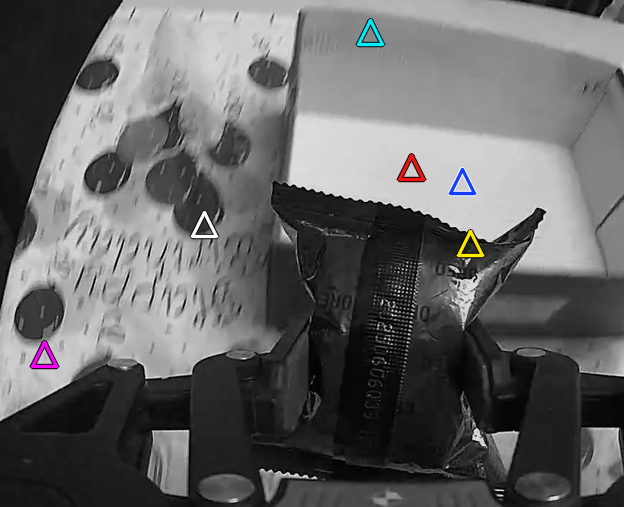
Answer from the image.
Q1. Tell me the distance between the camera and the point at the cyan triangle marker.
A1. 0.394m

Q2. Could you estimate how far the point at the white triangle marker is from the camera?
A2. 0.393m

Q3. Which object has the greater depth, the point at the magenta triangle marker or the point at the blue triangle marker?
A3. the point at the blue triangle marker

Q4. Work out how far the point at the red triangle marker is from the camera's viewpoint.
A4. 0.446m

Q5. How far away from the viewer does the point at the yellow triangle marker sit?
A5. 0.140m

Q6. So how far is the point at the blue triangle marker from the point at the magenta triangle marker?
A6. 0.354m

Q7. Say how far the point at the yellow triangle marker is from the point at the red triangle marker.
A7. 0.317m

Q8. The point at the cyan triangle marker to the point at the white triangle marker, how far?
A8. 0.194m

